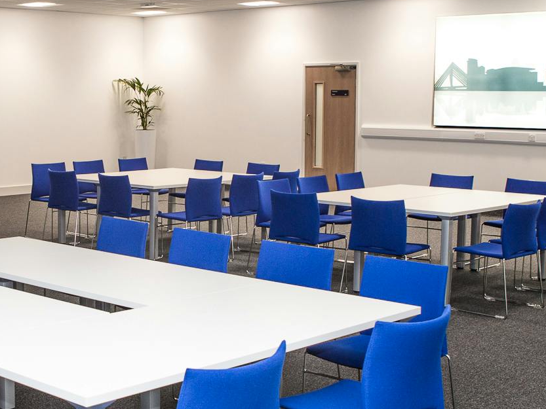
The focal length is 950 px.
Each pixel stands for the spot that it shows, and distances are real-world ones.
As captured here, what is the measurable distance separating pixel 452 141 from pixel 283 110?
9.63 feet

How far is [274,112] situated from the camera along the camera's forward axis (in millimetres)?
15938

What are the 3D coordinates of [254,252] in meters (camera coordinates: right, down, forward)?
(-0.21, 0.52, 10.48)

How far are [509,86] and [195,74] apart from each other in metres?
5.58

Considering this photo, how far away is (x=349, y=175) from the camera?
9.90 meters

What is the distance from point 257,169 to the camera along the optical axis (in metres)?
11.5

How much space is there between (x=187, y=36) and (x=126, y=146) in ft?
7.52

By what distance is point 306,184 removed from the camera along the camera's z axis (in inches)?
400

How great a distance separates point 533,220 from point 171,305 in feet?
14.6

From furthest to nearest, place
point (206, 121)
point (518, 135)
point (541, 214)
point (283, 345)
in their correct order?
point (206, 121) > point (518, 135) > point (541, 214) > point (283, 345)

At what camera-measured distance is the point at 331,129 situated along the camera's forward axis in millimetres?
15385

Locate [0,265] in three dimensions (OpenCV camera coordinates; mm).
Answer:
(-1488, 332, 5063)

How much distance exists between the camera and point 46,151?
16.1 metres

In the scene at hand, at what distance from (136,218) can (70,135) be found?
6.92 meters

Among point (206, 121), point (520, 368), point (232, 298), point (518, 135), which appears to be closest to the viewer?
point (232, 298)

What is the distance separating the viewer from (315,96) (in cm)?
1551

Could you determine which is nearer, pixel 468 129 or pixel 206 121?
pixel 468 129

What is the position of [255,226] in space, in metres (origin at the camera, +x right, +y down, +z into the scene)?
(-0.20, 0.24, 10.27)

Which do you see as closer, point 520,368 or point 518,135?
point 520,368

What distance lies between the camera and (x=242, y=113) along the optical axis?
53.6 ft

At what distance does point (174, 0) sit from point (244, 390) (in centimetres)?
1216

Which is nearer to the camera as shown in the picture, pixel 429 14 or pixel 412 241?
pixel 412 241

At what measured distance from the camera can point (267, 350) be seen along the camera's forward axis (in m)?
3.48
